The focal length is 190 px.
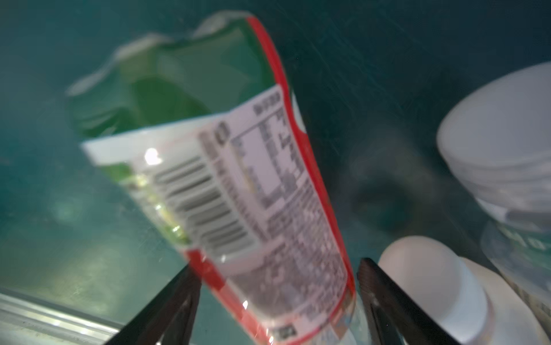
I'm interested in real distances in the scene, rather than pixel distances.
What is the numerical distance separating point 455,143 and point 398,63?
0.041m

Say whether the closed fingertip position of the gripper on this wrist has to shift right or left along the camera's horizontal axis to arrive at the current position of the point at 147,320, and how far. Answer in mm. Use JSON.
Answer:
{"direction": "left", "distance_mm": 41}

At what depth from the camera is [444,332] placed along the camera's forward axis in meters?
0.057

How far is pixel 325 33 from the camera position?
86 millimetres

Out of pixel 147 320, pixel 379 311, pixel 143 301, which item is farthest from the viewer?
pixel 143 301

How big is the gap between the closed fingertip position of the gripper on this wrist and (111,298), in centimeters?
21.3

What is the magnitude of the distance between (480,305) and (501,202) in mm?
47

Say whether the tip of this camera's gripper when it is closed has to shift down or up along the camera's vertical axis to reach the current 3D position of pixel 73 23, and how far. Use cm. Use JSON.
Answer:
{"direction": "up", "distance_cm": 11.1}

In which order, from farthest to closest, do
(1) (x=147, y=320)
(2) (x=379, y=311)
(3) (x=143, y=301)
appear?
(3) (x=143, y=301) > (2) (x=379, y=311) > (1) (x=147, y=320)

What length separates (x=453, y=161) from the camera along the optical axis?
7.2cm

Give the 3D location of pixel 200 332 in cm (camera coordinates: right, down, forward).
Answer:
(-8.4, 17.4, 21.6)

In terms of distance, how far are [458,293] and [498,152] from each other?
6.0cm

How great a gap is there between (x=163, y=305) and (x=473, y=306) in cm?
12.6

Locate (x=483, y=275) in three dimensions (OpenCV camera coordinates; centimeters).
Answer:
(10.3, 5.1, 9.5)

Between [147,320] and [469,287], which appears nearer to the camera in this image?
[147,320]

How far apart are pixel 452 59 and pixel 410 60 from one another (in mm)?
18

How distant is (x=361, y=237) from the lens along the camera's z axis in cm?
13.5

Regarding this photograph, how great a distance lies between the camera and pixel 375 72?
9.1cm

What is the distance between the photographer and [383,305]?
0.248ft

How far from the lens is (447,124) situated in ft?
0.249

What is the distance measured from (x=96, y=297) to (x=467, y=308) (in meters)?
0.300

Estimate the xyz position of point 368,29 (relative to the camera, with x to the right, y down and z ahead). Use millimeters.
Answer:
(40, -55, 83)

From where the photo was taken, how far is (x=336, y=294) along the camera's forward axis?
79 millimetres

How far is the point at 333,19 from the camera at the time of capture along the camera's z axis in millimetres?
84

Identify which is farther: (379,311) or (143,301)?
(143,301)

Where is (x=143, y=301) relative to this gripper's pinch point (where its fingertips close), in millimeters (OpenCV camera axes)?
(-136, 80, 103)
